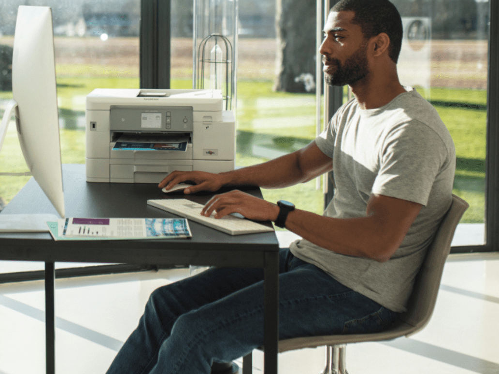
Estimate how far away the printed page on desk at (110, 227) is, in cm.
331.1
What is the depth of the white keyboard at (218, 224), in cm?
340.8
